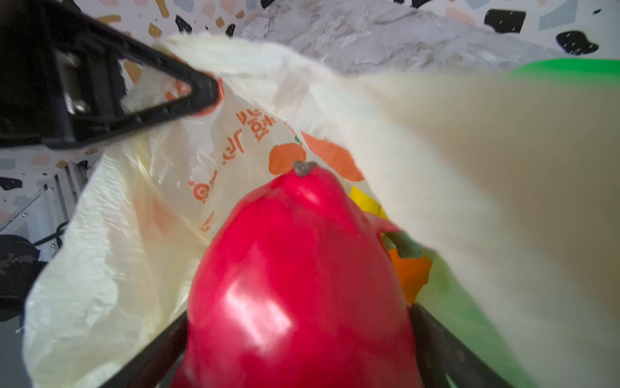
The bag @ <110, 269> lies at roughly 13cm from the camera.
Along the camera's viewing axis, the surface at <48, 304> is 12cm out.
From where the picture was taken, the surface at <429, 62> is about 37cm away.
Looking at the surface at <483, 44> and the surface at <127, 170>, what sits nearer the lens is the surface at <127, 170>.
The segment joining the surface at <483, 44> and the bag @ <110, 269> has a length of 54cm.
